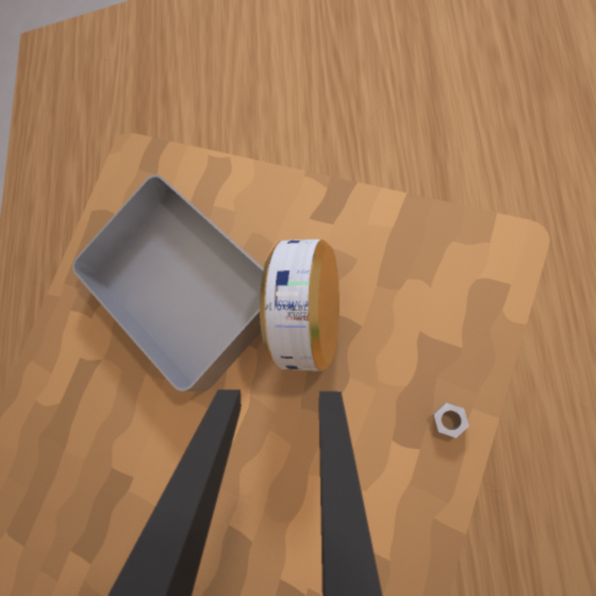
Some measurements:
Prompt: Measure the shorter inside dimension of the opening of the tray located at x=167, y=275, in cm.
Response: 10

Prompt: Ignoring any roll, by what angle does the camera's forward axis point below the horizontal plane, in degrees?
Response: 71

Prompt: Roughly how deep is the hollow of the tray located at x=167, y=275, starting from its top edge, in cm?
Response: 3

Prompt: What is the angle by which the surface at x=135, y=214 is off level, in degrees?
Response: 90

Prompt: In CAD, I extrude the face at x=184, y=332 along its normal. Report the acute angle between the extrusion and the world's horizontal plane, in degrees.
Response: 90

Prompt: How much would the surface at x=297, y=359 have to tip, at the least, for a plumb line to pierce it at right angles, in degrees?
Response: 62

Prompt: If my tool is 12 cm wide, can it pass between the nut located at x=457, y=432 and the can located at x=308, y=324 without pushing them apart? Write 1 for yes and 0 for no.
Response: 0

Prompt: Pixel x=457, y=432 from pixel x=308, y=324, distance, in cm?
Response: 12

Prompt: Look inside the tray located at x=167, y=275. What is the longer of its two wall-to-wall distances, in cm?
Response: 15

